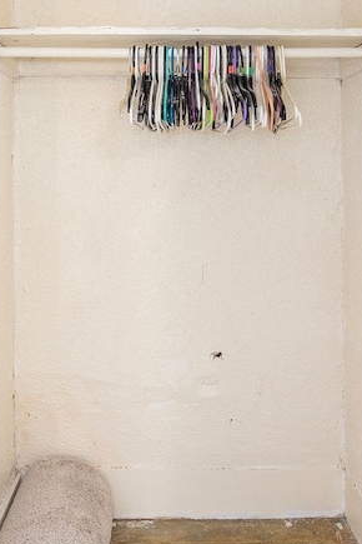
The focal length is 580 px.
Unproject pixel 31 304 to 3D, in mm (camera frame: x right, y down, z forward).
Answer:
(-557, 106, 2194)

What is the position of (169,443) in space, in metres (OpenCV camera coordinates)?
(-0.05, 0.61, 2.30)

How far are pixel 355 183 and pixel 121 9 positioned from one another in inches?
41.2

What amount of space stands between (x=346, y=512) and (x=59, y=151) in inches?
65.8

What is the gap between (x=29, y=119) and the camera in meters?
2.06

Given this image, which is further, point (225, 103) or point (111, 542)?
point (111, 542)

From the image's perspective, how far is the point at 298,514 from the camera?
7.67 ft

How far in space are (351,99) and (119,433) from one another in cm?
148

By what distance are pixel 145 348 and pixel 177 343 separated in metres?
0.12

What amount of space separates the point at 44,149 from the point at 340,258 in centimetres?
117

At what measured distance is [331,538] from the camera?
7.30 feet

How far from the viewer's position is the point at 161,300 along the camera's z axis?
2202 mm

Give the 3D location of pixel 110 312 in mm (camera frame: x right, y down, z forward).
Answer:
(-265, 132, 2205)

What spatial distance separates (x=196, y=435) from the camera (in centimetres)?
230

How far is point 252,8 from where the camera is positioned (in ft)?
6.57

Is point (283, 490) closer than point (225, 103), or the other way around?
point (225, 103)

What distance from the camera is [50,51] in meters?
1.71

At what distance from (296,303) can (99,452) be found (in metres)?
0.91

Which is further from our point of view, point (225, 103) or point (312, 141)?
point (312, 141)

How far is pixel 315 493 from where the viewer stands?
233cm

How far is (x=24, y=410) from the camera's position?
2.26m
